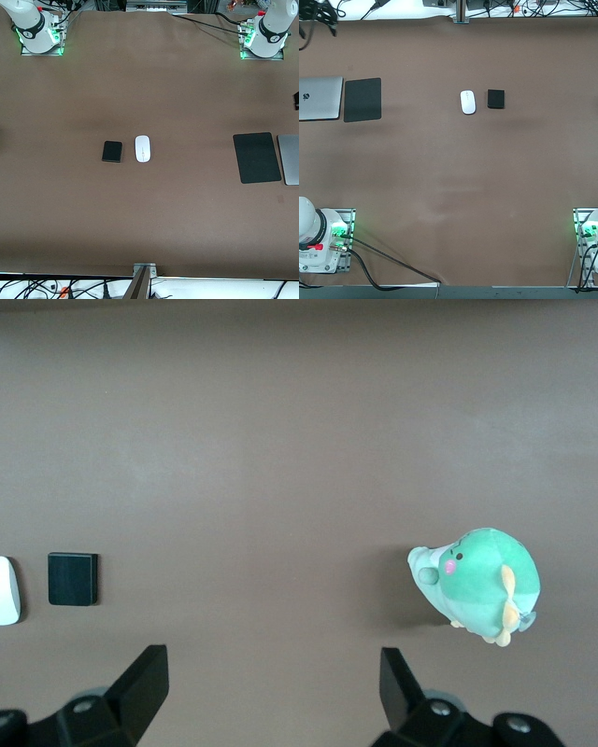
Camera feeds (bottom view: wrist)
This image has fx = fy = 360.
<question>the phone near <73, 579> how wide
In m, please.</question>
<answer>Around 0.079 m.</answer>
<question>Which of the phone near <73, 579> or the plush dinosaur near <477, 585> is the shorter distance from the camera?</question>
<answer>The plush dinosaur.</answer>
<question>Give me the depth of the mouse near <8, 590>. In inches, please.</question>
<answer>Around 22.4 in.</answer>
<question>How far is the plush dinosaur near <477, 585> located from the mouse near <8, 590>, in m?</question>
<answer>Around 0.682 m.</answer>
